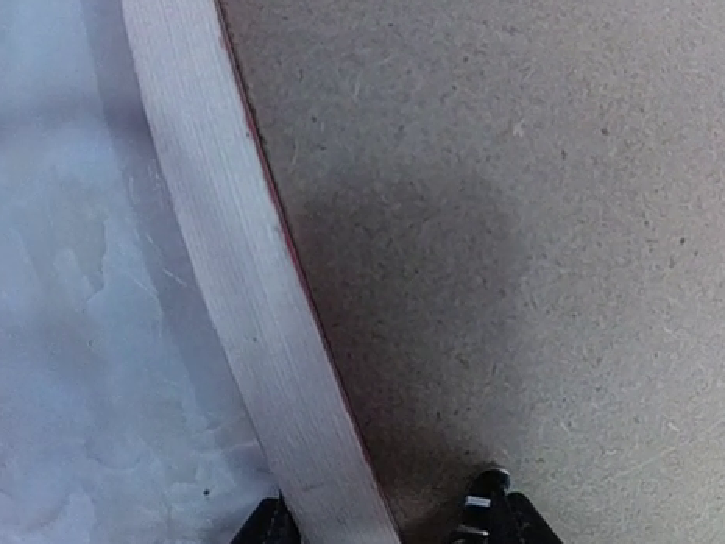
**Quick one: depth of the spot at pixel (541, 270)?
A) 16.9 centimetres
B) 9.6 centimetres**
B)

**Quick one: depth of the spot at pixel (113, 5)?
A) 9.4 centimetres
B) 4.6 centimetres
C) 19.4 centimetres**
A)

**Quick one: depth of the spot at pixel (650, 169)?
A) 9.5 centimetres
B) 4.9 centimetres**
A)

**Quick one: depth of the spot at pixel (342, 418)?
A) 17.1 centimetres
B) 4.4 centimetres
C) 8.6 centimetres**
C)

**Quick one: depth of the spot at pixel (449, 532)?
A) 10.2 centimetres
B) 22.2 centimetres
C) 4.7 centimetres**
A)

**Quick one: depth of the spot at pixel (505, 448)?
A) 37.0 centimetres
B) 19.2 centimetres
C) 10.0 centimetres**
C)

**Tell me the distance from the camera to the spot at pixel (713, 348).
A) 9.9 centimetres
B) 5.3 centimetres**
A)

